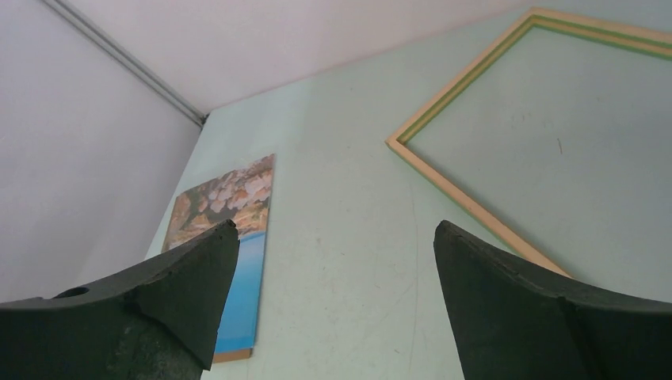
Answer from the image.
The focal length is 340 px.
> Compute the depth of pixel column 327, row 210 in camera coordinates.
592 mm from the camera.
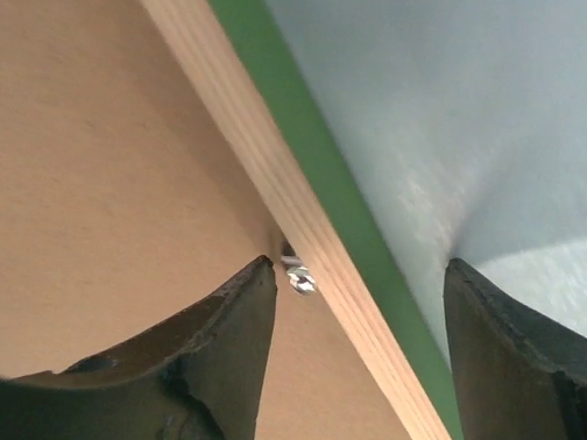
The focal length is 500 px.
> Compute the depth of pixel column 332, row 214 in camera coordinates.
131 mm from the camera.
